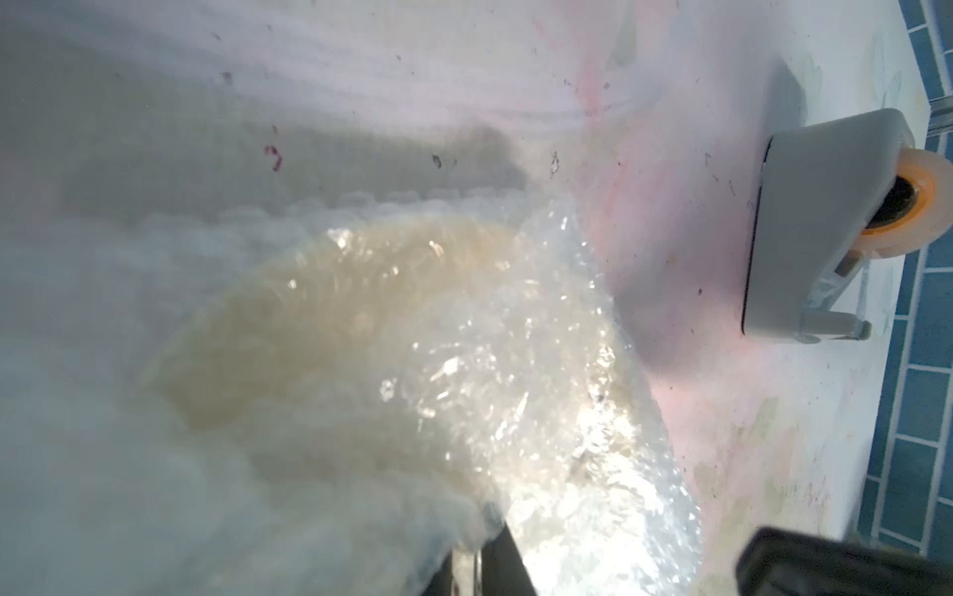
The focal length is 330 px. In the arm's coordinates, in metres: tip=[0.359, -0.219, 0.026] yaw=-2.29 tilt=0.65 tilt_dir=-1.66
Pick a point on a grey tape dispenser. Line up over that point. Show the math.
Grey tape dispenser: pixel (825, 222)
Where the gripper would land: (447, 474)
Gap right in the picture ≈ 0.203 m
Gap up in the picture ≈ 0.084 m
Picture right, in the arm's axes = (cos(yaw), sin(yaw)) = (cos(-2.29), sin(-2.29)) = (-0.659, -0.752)
Picture up, in the arm's axes = (-sin(yaw), cos(yaw)) = (0.752, -0.659)
Move = gap right × picture right + gap up × picture up = 0.203 × (-0.659, -0.752) + 0.084 × (0.752, -0.659) = (-0.071, -0.208) m
Goal = tip + move = (0.359, -0.219) + (-0.071, -0.208) = (0.288, -0.427) m
Length of the move = √((-0.071)² + (-0.208)²) = 0.220 m
Lined up before the move (within 0.02 m)? 0.220 ≥ 0.02, so no
